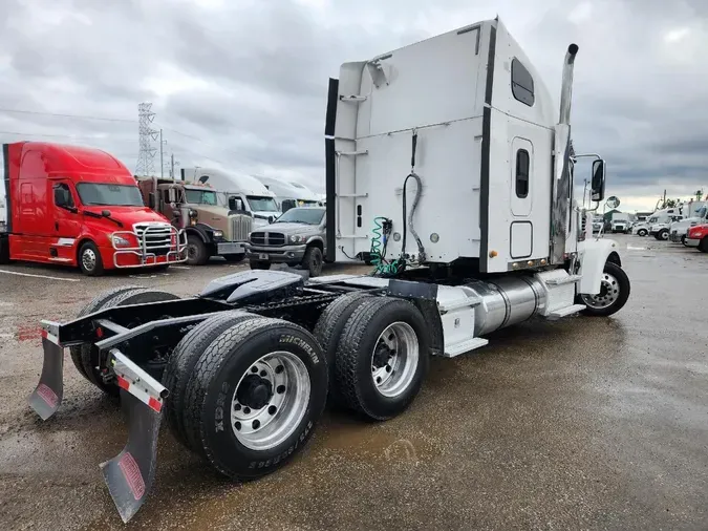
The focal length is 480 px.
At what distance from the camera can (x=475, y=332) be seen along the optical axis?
5.25m

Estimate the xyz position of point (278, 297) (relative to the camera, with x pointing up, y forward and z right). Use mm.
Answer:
(-268, 4039, -633)

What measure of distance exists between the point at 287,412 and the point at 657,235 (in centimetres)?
4437

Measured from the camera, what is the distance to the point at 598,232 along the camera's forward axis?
8031 millimetres

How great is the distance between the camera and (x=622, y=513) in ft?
8.70

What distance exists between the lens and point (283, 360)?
10.4ft

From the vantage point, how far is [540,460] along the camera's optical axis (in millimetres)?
3207

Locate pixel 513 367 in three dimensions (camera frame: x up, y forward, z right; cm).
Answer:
(-111, 521, 172)

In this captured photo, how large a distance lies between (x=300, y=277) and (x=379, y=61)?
304 cm

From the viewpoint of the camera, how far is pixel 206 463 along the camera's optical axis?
271cm

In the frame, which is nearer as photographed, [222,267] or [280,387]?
[280,387]

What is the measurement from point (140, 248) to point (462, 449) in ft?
36.7

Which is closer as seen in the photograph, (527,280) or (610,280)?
(527,280)

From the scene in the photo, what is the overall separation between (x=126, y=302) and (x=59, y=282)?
880cm

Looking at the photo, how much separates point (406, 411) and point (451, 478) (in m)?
1.02

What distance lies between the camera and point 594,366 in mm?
5250

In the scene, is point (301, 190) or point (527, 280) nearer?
point (527, 280)

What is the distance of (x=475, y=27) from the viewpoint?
5.02 meters

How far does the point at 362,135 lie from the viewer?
6082 millimetres

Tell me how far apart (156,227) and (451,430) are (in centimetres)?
1133

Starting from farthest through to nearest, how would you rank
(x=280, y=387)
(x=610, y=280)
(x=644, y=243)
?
1. (x=644, y=243)
2. (x=610, y=280)
3. (x=280, y=387)

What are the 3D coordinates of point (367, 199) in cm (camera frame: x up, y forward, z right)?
(83, 610, 17)

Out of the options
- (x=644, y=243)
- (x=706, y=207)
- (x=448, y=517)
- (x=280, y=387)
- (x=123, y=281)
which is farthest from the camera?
(x=644, y=243)
